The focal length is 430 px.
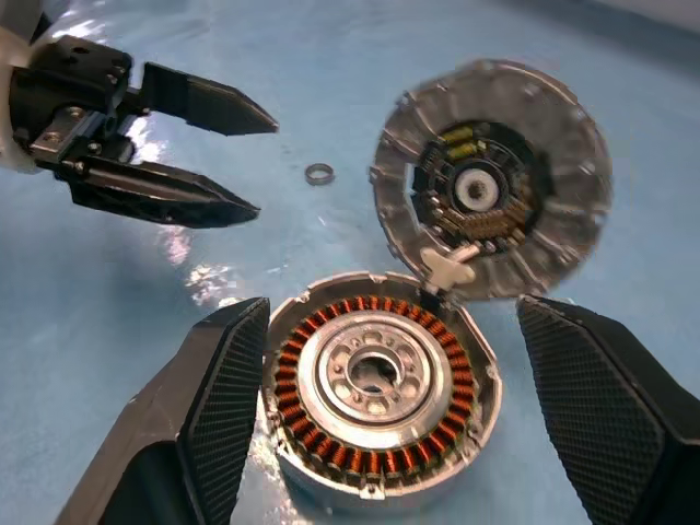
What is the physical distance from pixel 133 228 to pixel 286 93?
0.653ft

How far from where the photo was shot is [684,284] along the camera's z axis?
0.242m

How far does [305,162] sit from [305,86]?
4.84 inches

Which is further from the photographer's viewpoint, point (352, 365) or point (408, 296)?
point (408, 296)

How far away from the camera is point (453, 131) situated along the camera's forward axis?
171mm

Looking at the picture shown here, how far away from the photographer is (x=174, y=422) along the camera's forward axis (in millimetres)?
62

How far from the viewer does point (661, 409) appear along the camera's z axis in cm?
6.1

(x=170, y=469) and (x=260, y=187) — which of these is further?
(x=260, y=187)

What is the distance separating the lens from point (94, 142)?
0.615ft

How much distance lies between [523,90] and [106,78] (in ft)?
0.584

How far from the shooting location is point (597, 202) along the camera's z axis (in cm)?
14.6

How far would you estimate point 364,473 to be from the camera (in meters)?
0.145

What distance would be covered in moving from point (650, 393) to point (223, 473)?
6.9 centimetres

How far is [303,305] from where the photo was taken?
192 millimetres

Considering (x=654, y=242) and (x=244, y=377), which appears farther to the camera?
(x=654, y=242)

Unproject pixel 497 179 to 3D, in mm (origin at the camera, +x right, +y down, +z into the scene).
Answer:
(59, -32, 169)

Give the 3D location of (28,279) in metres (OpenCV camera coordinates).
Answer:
(-0.180, 0.010, 0.244)

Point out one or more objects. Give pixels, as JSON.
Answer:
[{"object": "small dark ring", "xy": [318, 173]}]
